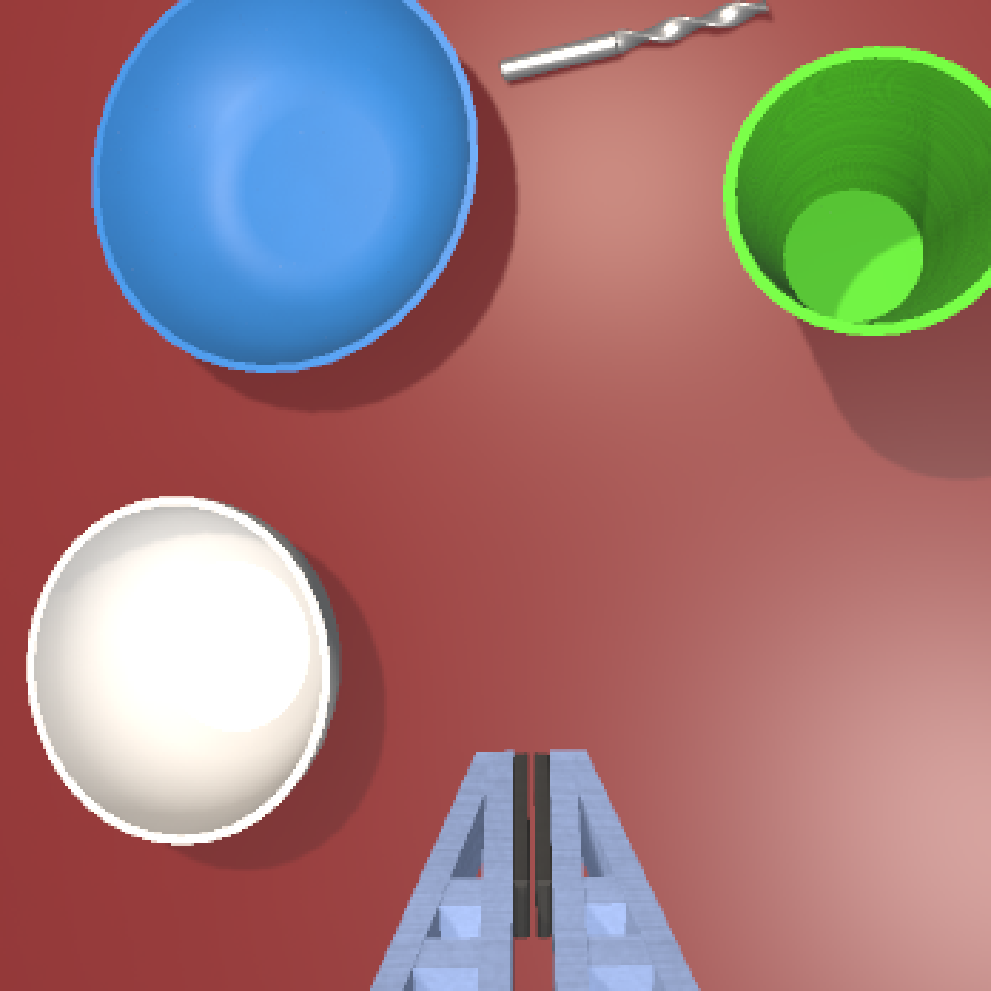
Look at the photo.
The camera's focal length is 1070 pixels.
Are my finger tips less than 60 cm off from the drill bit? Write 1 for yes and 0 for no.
1
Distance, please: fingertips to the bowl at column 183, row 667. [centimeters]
Approximately 32.7 cm.
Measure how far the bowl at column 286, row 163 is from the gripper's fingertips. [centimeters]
approx 33.4 cm
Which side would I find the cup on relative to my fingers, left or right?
I'm going with right.
